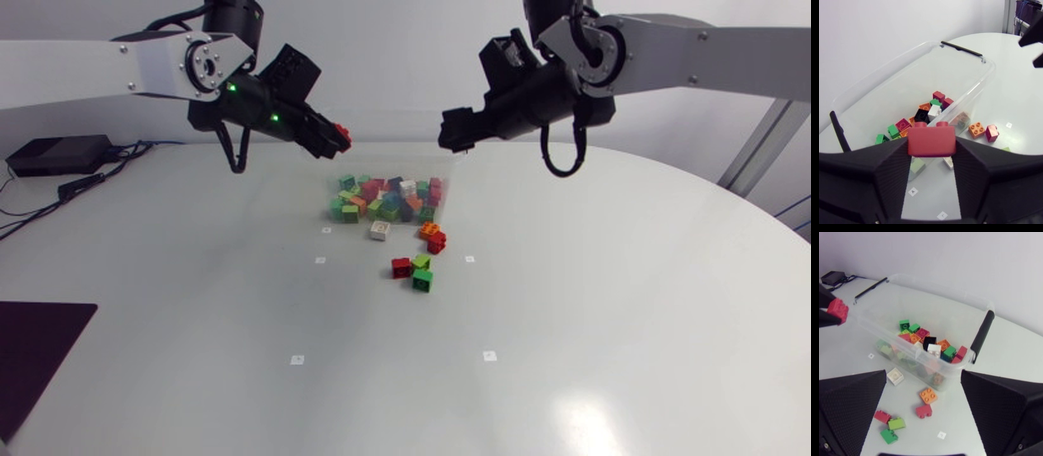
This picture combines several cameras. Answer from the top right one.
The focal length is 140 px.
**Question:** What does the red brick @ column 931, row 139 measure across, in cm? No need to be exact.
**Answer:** 2 centimeters

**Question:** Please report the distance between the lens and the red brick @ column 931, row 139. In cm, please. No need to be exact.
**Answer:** 9 centimeters

